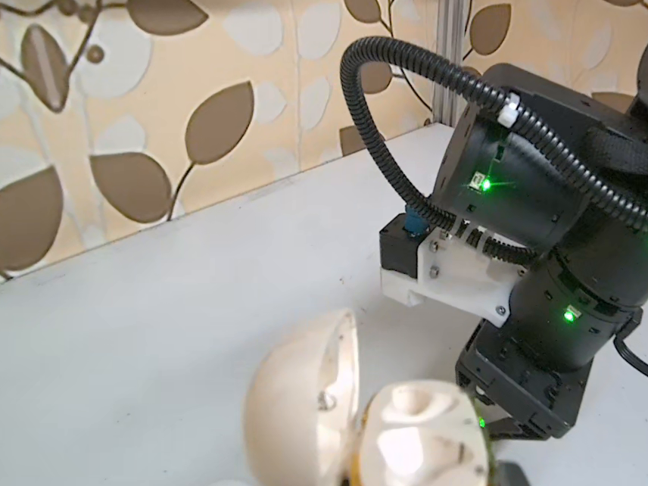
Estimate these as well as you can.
How much distance separates the camera from the surface at [557, 108]?
A: 4.8 inches
B: 12.9 inches
C: 7.8 inches
C
what is distance of the surface at [55, 253] to the camera
A: 10.2 inches
B: 15.6 inches
C: 23.8 inches
C
How far off is the surface at [584, 309] from whoever took this picture?
A: 9.7 inches
B: 4.8 inches
A
